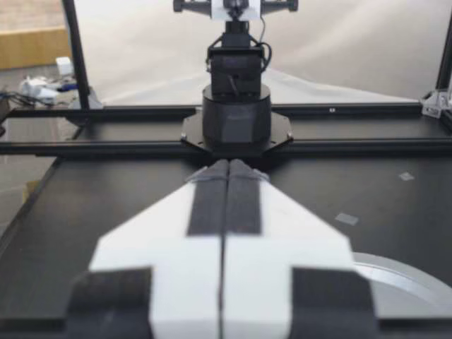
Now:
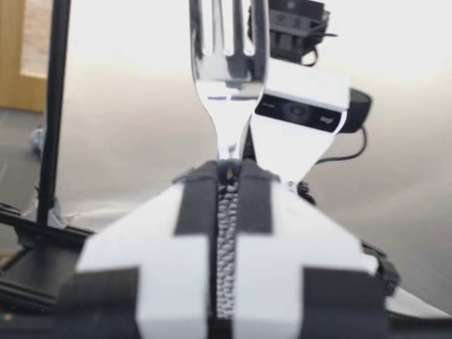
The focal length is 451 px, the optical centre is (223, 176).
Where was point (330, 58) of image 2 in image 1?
out of view
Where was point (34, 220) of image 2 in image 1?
[80, 107]
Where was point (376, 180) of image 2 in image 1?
[327, 15]
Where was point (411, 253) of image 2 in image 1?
[365, 66]
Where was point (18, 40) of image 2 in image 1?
out of view
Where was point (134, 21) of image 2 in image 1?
out of view
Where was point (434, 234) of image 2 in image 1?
[379, 46]
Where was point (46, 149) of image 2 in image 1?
[74, 48]
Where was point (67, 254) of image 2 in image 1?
[112, 124]
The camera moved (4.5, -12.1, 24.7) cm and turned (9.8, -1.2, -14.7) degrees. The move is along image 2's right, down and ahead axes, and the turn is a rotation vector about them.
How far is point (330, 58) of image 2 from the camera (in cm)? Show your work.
Match in image 1: out of view, so can't triangulate
Estimated depth ≈ 73.4 cm
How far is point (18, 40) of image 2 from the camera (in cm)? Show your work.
Match in image 1: out of view, so can't triangulate
Estimated depth ≈ 273.6 cm
